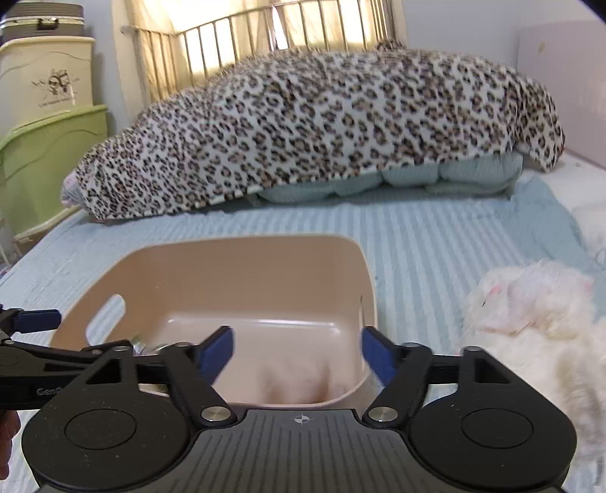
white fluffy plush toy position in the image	530,322
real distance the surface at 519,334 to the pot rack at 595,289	Not in view.
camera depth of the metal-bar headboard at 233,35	1377 mm.
